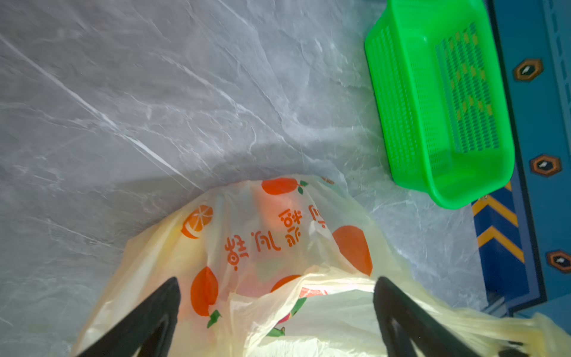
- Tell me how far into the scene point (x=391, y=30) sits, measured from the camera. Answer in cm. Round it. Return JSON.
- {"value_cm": 33}
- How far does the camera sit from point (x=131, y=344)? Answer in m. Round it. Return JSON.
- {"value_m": 0.06}
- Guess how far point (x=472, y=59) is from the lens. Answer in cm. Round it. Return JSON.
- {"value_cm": 42}
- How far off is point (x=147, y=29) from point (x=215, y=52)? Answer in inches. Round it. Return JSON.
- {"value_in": 4}
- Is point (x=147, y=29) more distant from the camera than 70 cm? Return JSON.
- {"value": false}
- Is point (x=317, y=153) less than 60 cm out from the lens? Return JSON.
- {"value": true}
